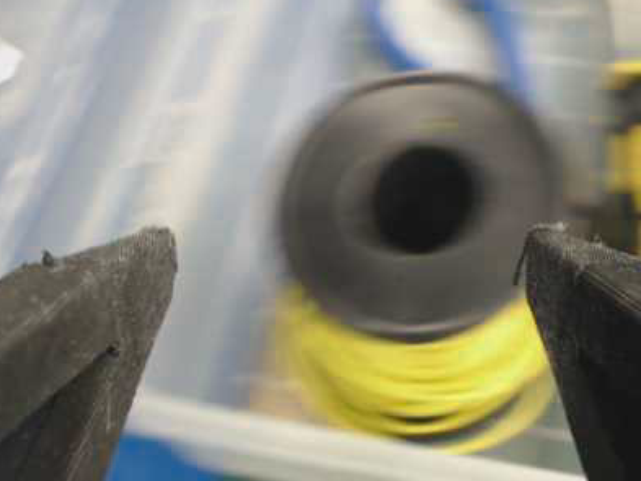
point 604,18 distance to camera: 0.397 metres
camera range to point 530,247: 0.162 metres
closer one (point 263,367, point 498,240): point 498,240
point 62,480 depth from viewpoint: 0.130 metres
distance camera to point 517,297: 0.253 metres
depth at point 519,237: 0.260 metres
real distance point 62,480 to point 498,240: 0.154 metres
